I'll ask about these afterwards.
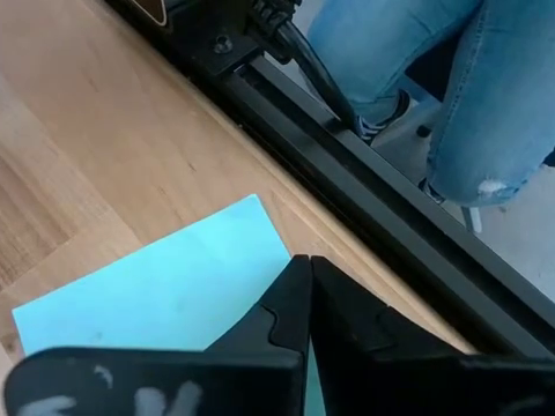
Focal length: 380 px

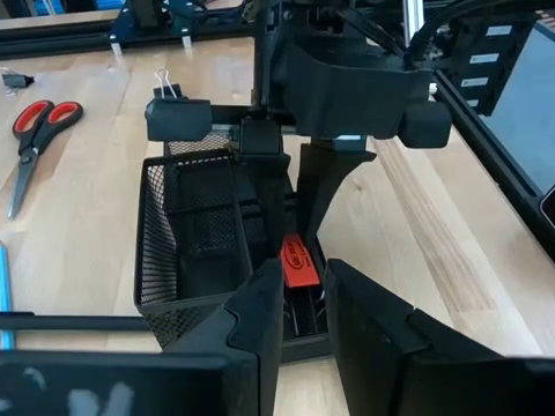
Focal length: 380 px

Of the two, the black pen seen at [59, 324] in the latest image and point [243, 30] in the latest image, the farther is point [243, 30] in the latest image.
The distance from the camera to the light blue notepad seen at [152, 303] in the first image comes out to 92 mm.
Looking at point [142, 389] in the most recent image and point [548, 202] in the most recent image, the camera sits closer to point [142, 389] in the most recent image.
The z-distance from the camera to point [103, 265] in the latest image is 291 mm.
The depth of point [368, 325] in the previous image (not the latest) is 66 mm.
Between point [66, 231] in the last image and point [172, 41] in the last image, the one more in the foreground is point [66, 231] in the last image.
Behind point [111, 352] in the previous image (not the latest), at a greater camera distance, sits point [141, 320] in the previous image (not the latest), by 56 mm.
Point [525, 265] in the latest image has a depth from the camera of 287 mm.
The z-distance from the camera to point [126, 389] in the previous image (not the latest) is 36 mm.
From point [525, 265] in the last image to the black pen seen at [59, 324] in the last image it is 339 mm.
